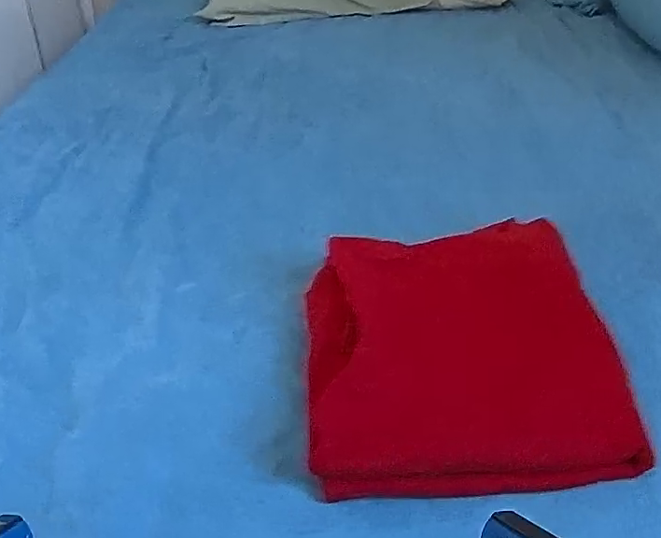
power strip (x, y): not in frame
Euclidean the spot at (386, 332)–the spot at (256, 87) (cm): 62.9
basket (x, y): not in this picture
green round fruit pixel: not in this picture
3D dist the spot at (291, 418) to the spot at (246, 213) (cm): 29.6
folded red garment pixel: (466, 360)
